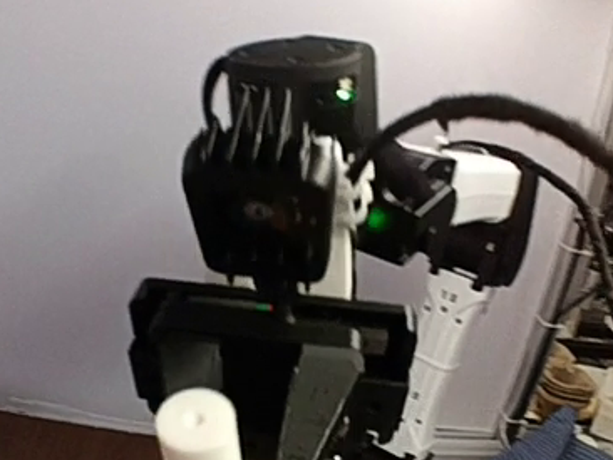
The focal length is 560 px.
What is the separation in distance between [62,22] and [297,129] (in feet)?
1.983

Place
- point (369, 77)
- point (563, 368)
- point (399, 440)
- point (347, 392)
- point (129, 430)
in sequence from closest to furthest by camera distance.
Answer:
point (347, 392) < point (369, 77) < point (399, 440) < point (129, 430) < point (563, 368)

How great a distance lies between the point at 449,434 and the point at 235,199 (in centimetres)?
78.6

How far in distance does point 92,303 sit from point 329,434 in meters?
0.626

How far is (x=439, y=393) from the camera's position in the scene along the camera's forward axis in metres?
0.525

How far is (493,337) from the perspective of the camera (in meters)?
0.773

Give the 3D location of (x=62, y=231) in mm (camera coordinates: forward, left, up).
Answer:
(681, 313, 2)

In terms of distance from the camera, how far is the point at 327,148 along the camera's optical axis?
0.418ft

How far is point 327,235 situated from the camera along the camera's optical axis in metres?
0.145

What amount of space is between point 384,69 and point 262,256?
0.539m

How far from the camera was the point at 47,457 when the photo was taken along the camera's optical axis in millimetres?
635

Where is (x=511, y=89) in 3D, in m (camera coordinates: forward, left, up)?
(0.658, -0.254, 0.178)

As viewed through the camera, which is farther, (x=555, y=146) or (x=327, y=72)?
(x=555, y=146)

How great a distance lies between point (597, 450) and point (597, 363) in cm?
46.3

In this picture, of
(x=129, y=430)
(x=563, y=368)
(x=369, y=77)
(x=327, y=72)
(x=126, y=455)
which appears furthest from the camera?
(x=563, y=368)

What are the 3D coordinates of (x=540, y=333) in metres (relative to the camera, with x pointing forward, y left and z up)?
(0.759, -0.338, -0.145)

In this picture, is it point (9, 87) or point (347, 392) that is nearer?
point (347, 392)

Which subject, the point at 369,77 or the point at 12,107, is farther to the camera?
the point at 12,107

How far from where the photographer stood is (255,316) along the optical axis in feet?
0.595

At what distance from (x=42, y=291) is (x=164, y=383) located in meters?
0.612

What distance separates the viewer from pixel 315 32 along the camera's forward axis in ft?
2.062

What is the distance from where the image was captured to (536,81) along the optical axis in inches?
25.81

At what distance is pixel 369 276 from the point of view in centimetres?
69.2
